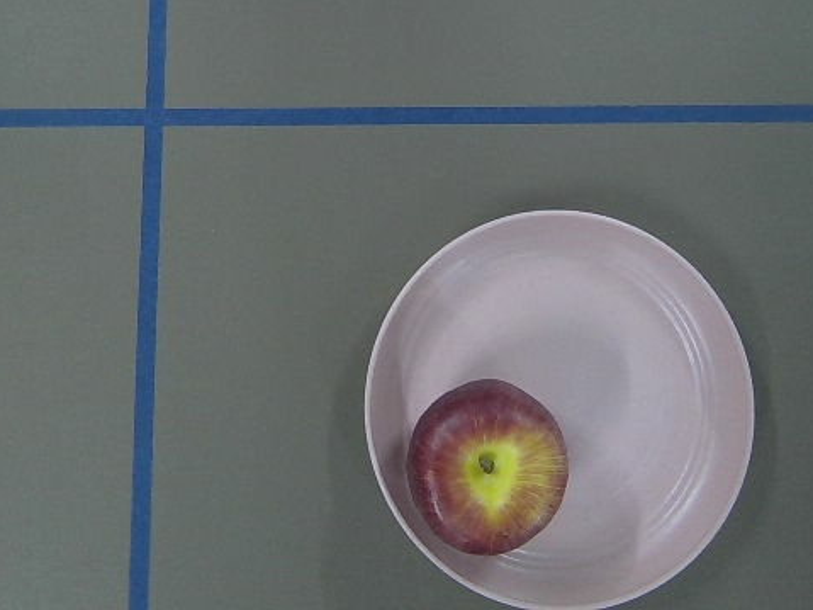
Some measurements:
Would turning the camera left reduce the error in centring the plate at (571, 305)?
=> No
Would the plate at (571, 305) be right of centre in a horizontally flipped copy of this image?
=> No
